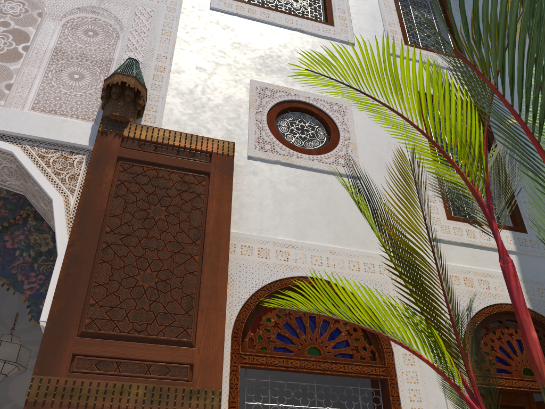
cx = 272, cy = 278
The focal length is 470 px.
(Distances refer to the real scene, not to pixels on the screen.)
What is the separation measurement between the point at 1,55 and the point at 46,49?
7.6 inches

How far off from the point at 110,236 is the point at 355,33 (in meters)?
2.18

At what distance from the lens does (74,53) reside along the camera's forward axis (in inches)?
86.9

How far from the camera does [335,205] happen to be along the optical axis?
7.07ft

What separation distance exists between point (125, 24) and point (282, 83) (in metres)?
0.86

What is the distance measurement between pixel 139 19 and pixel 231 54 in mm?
508

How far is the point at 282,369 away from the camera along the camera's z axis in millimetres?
1684

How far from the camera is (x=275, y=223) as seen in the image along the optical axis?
201 centimetres

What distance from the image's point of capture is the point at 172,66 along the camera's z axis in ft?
7.70

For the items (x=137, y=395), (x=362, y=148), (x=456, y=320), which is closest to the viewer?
(x=456, y=320)

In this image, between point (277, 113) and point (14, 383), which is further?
point (14, 383)

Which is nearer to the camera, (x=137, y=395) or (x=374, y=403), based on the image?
(x=137, y=395)

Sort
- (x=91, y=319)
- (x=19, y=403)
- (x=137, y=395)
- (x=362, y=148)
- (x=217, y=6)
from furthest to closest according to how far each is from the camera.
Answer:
(x=19, y=403) → (x=217, y=6) → (x=362, y=148) → (x=91, y=319) → (x=137, y=395)

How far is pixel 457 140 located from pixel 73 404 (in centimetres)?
153

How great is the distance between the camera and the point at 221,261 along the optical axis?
1.76 meters

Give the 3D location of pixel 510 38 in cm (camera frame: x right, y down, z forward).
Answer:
(50, -50, 98)

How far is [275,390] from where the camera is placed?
407 cm

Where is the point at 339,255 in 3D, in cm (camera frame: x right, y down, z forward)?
(29, -10, 201)

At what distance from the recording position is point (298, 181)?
2.18 meters

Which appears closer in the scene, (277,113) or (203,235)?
(203,235)

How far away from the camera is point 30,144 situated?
6.18 feet

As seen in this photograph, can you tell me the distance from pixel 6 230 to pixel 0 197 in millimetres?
172

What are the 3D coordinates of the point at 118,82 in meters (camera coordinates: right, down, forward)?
(-0.66, -0.85, 2.01)
